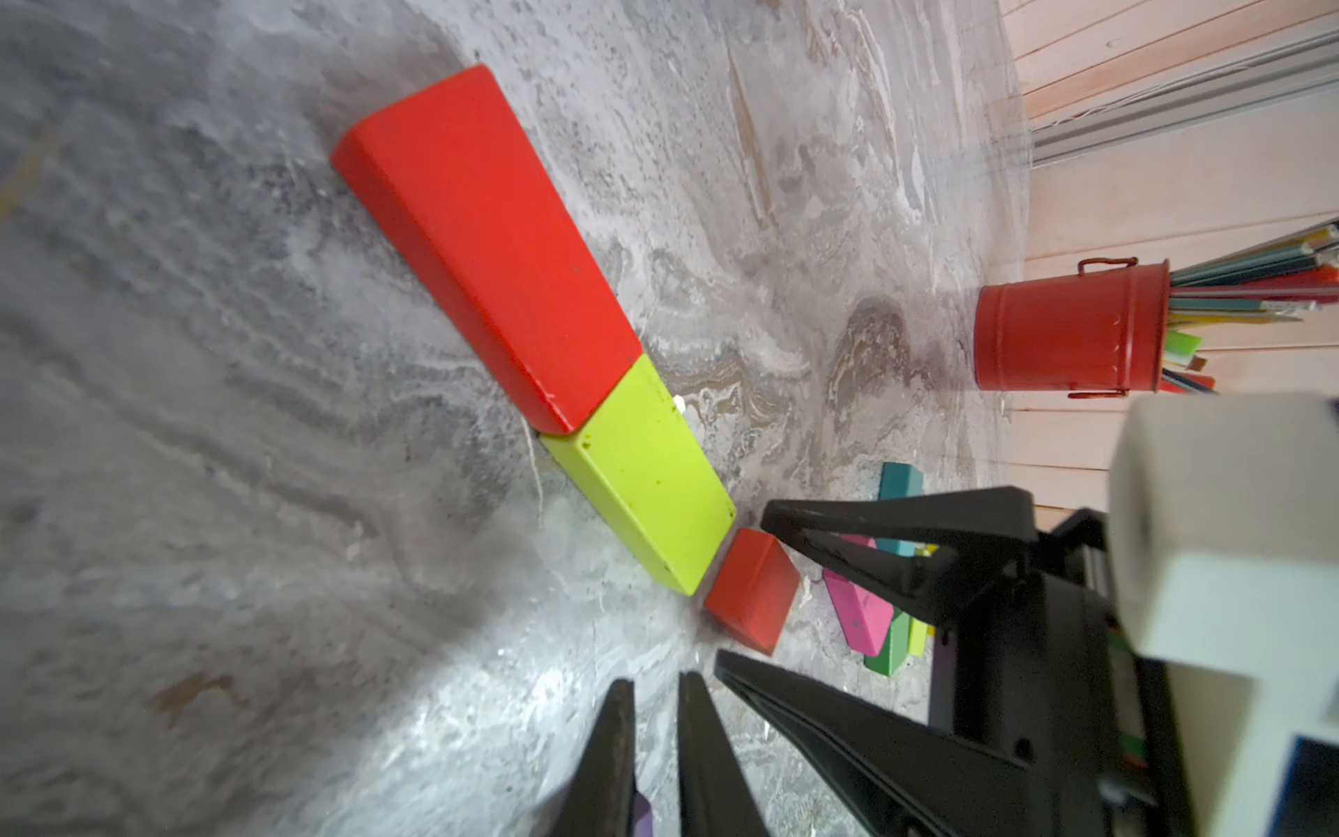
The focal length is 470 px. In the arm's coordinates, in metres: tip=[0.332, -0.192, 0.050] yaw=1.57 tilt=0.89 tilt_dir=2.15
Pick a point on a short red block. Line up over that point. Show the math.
Short red block: pixel (439, 164)
Going straight down, the gripper lands at: (561, 638)
Offset right in the image ≈ -0.035 m
Offset up in the image ≈ 0.092 m
Image right, in the arm's axes = (cos(yaw), sin(yaw)) = (cos(1.57), sin(1.57)) = (0.001, 1.000)
Image up, in the arm's axes = (-sin(yaw), cos(yaw)) = (-1.000, 0.001)
Move = offset right · image right + offset up · image up = -0.035 · (0.001, 1.000) + 0.092 · (-1.000, 0.001) = (-0.092, -0.035) m
Target = tip + move = (0.332, -0.192) + (-0.092, -0.035) = (0.240, -0.227) m
Length of the move = √((-0.092)² + (-0.035)²) = 0.098 m
Lined up before the move (within 0.02 m)? 0.098 ≥ 0.02, so no
